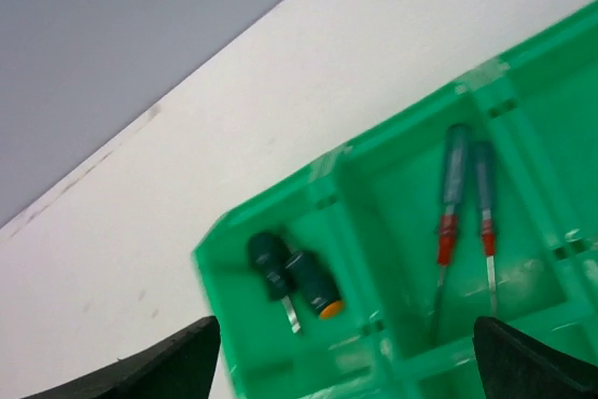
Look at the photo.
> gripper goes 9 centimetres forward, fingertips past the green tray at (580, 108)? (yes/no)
No.
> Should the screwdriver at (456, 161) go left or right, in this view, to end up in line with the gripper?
Left.
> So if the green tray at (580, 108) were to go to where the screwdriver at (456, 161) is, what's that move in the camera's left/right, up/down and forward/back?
Left by 8.4 centimetres; down by 3.4 centimetres; forward by 1.4 centimetres.
